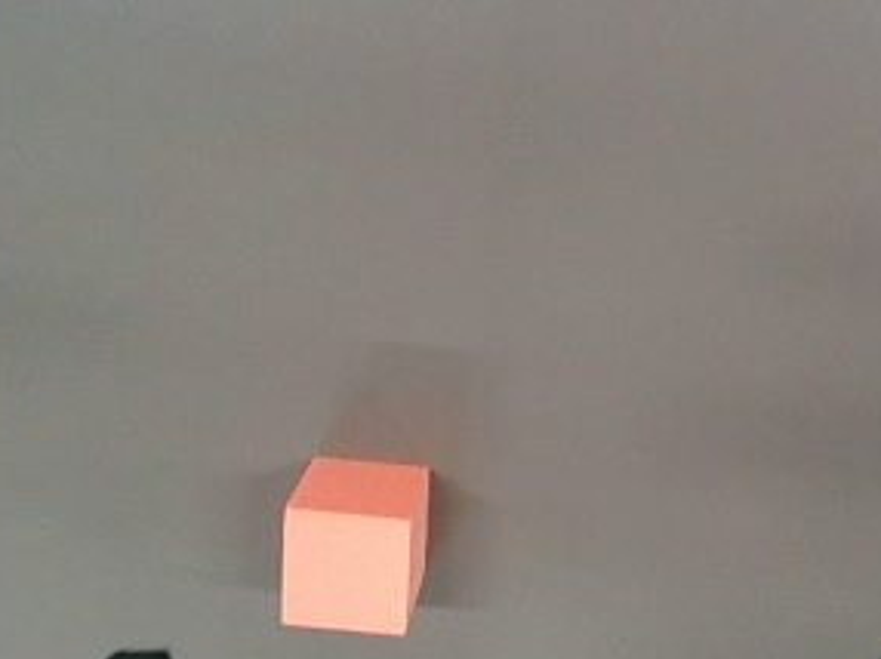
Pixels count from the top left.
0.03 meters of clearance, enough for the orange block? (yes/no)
No.

